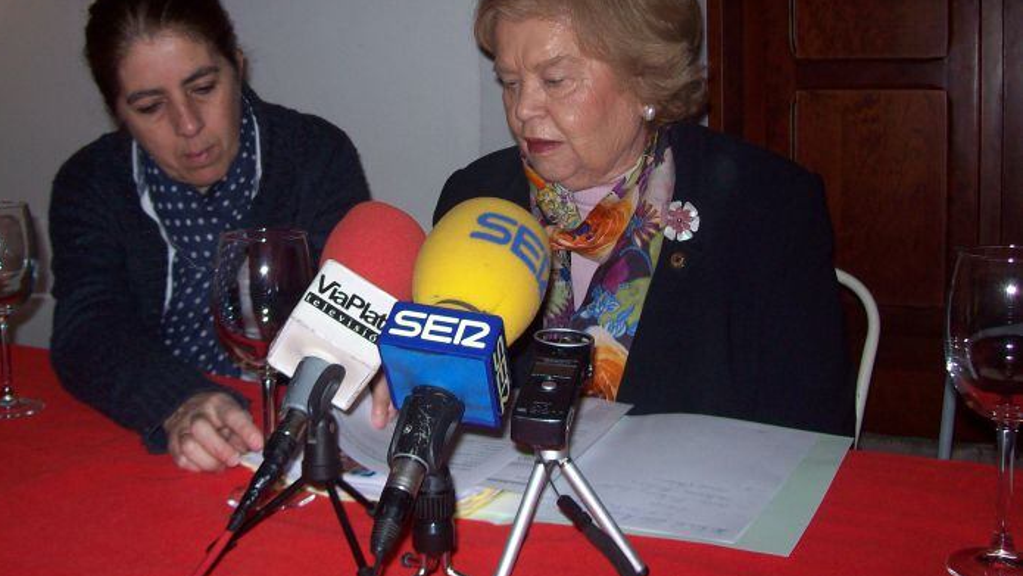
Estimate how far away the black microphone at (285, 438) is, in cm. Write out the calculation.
Edge pixels: (312, 355), (235, 532)
Physical span across the line of sight ≈ 15.4 cm
Span in pixels = sqrt((312 - 235)^2 + (532 - 355)^2) = 193 px
Focal length ≈ 970 px
Distance = focal length * physical span / span in pixels = 970 * 15.4 / 193 = 77.4 cm
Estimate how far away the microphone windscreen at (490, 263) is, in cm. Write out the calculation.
Edge pixels: (426, 236), (545, 293)
Physical span across the line of sight ≈ 11.6 cm
Span in pixels = sqrt((545 - 426)^2 + (293 - 236)^2) = 132 px
Distance = focal length * physical span / span in pixels = 970 * 11.6 / 132 = 85.2 cm
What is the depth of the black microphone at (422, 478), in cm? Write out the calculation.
Edge pixels: (431, 386), (419, 551)
Physical span across the line of sight ≈ 11.3 cm
Span in pixels = sqrt((431 - 419)^2 + (551 - 386)^2) = 165 px
Distance = focal length * physical span / span in pixels = 970 * 11.3 / 165 = 66.4 cm
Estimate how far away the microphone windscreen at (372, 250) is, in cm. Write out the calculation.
Edge pixels: (322, 250), (411, 291)
Physical span across the line of sight ≈ 9.7 cm
Span in pixels = sqrt((411 - 322)^2 + (291 - 250)^2) = 98 px
Distance = focal length * physical span / span in pixels = 970 * 9.7 / 98 = 96.0 cm
